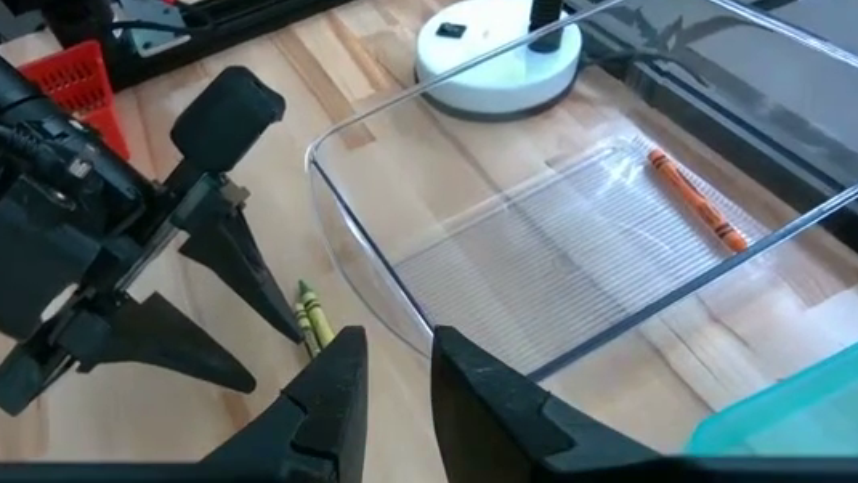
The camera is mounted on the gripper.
Laterally, the orange crayon seen at (724, 230) lies away from the gripper tips by twenty centimetres right.
